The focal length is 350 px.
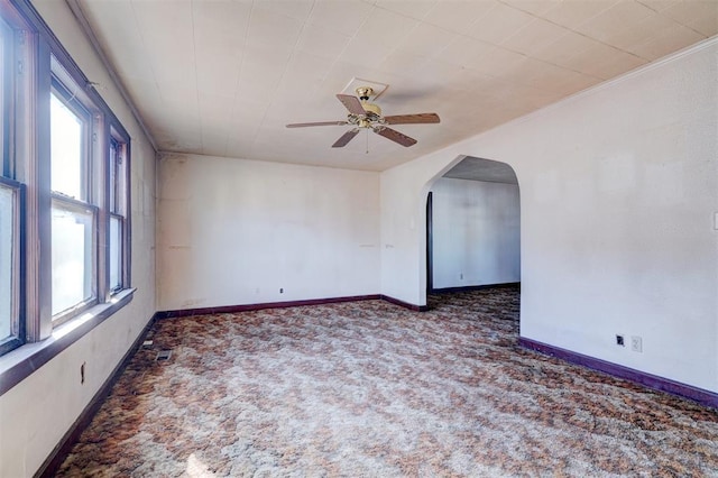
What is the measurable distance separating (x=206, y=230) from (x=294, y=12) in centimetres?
436

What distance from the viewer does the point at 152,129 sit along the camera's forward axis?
441 centimetres

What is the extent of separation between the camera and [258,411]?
2.51 m

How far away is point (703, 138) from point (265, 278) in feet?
18.7

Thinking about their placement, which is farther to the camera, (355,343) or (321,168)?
(321,168)

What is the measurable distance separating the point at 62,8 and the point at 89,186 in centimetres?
116

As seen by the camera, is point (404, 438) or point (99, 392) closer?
point (404, 438)

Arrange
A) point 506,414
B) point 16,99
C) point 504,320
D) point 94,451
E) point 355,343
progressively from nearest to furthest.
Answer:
point 16,99 < point 94,451 < point 506,414 < point 355,343 < point 504,320

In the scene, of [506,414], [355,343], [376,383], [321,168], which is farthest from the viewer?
[321,168]

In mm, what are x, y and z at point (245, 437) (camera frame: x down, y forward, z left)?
(1243, 2182, 715)

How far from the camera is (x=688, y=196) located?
2.66 meters

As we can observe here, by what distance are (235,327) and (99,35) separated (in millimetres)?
3638

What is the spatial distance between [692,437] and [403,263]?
4478mm

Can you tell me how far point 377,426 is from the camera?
2.30 m

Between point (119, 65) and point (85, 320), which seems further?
point (119, 65)

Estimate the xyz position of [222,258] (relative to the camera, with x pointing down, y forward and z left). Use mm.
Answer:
(330, 5848, 2294)

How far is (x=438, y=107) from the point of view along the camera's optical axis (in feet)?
12.0

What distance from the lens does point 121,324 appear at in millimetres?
3277

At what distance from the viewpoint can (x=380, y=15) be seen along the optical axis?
2.19 m

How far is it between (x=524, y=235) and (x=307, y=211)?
12.5 ft

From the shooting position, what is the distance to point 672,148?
2.74m

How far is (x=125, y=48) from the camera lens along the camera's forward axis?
2559mm

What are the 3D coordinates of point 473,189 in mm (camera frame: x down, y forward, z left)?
(-1173, 8164, -2702)
